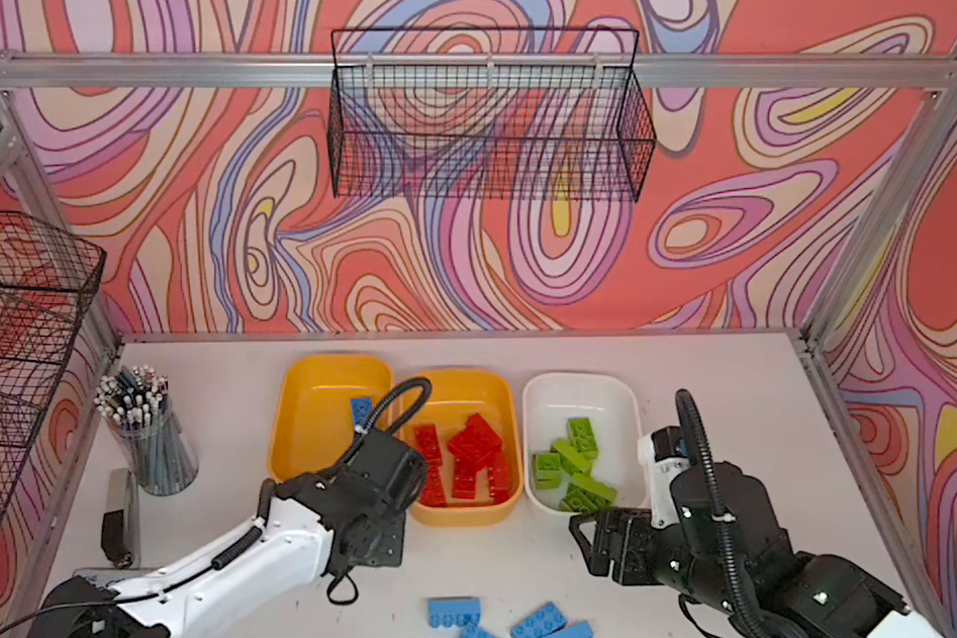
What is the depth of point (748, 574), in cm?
55.5
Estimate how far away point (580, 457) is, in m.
1.051
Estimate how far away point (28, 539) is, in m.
1.035
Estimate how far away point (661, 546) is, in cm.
66.1
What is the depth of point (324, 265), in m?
1.185
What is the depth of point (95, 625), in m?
0.488
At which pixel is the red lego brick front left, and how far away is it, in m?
(501, 478), 1.041 m
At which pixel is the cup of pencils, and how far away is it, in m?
(134, 403), 0.915 m
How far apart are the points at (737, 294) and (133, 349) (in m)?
1.023
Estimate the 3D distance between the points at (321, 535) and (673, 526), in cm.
31.8
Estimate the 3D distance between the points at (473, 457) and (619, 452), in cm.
22.4
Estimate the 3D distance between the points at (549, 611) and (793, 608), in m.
0.416
